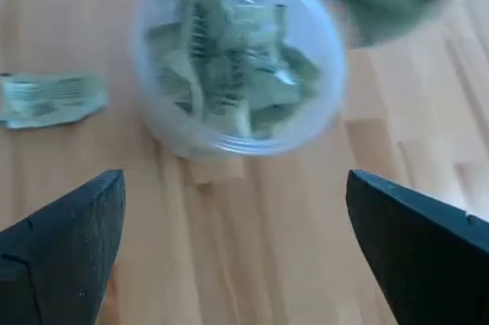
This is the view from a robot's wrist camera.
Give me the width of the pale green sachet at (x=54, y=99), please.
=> 3.1 cm
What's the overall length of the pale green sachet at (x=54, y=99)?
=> 5.9 cm
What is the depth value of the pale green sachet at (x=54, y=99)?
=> 22.6 cm
